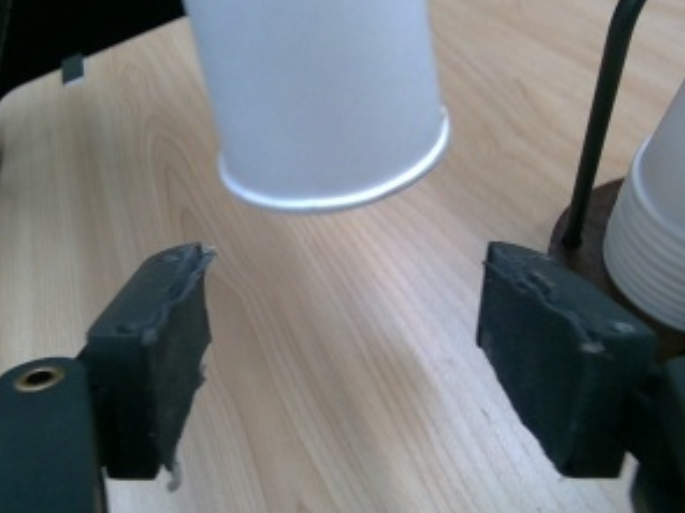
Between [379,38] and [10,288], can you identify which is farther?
[10,288]

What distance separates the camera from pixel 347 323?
9.33 inches

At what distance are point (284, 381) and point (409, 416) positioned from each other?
2.22 inches

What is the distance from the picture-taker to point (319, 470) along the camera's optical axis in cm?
19.8

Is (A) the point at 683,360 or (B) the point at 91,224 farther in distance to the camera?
(B) the point at 91,224

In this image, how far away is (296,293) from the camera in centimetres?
25.2

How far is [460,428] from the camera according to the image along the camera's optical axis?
0.201 m

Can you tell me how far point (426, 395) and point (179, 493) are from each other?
0.108 m

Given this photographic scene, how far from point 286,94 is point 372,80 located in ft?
0.071

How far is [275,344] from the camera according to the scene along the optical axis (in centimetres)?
23.6

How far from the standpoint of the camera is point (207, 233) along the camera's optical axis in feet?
0.942

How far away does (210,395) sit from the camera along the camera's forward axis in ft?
0.736

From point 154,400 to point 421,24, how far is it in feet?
0.363

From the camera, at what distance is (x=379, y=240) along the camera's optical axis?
26.5 cm

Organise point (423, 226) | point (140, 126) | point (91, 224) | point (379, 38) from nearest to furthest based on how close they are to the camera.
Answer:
point (379, 38) < point (423, 226) < point (91, 224) < point (140, 126)

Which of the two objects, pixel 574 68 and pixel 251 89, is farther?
pixel 574 68

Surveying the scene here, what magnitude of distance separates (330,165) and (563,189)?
178 millimetres

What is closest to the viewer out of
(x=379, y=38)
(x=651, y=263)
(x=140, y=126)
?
(x=379, y=38)

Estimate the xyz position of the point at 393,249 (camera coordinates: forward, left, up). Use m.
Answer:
(0.260, -0.025, 0.004)

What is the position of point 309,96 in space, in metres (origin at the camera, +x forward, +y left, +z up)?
(0.123, 0.008, 0.039)

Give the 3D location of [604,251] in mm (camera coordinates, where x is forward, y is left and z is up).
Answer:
(221, -110, 2)

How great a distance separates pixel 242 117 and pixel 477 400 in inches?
5.71

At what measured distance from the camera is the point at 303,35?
116 millimetres
